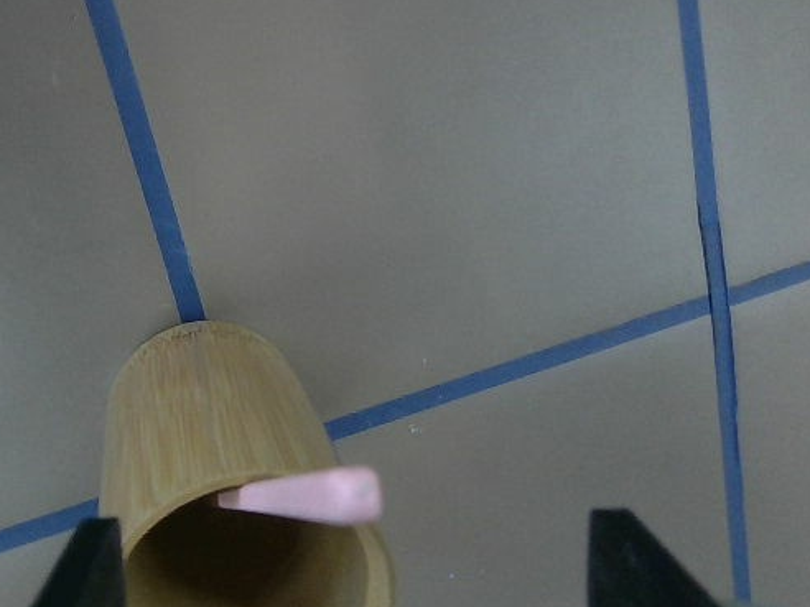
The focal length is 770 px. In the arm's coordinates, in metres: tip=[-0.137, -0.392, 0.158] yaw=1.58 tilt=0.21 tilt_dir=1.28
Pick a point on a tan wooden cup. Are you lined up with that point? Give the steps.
Tan wooden cup: pixel (211, 413)
Going straight down, the gripper lands at: (321, 475)
Error right in the image ≈ -0.022 m
Error up in the image ≈ -0.002 m
Image right, in the arm's axes = (cos(yaw), sin(yaw)) = (cos(1.58), sin(1.58)) = (-0.009, 1.000)
Image up, in the arm's axes = (-sin(yaw), cos(yaw)) = (-1.000, -0.009)
Move = error right × image right + error up × image up = -0.022 × (-0.009, 1.000) + (-0.002) × (-1.000, -0.009) = (0.002, -0.022) m
Goal = tip + move = (-0.137, -0.392) + (0.002, -0.022) = (-0.135, -0.414) m
Length of the move = √(0.002² + (-0.022)²) = 0.022 m
Lined up (within 0.02 m)? 0.022 ≥ 0.02, so no
